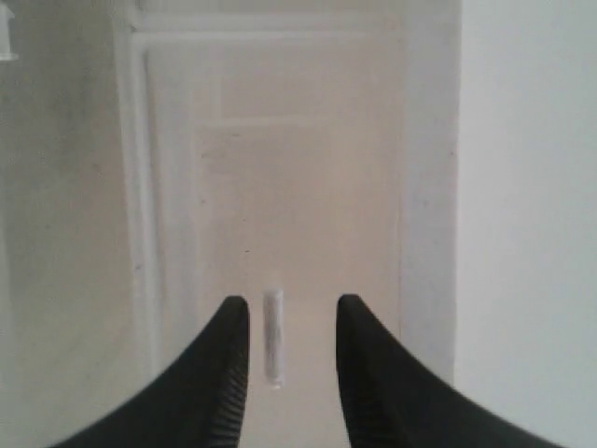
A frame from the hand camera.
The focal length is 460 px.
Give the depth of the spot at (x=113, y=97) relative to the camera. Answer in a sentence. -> The estimated depth of the spot at (x=113, y=97) from the camera is 13.2 centimetres.
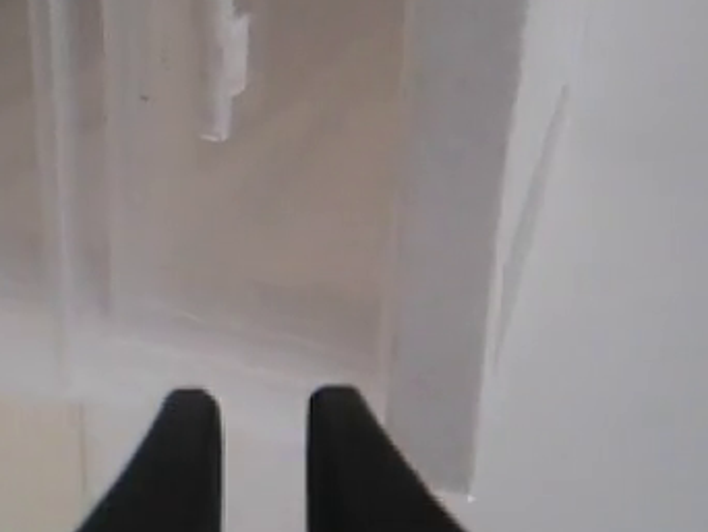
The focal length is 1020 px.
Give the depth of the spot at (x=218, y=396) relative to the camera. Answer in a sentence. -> The estimated depth of the spot at (x=218, y=396) from the camera is 22.8 centimetres.
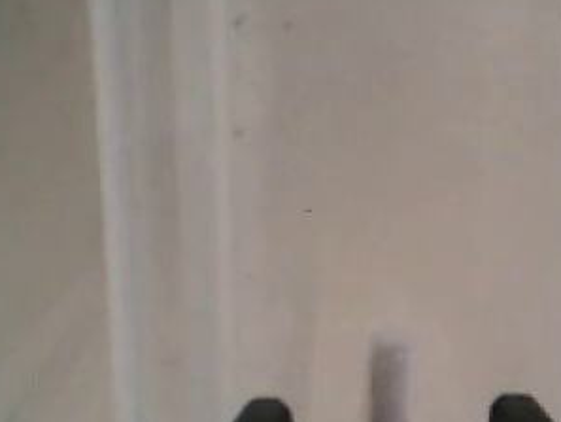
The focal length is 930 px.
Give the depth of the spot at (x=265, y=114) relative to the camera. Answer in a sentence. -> The estimated depth of the spot at (x=265, y=114) from the camera is 15.1 centimetres.
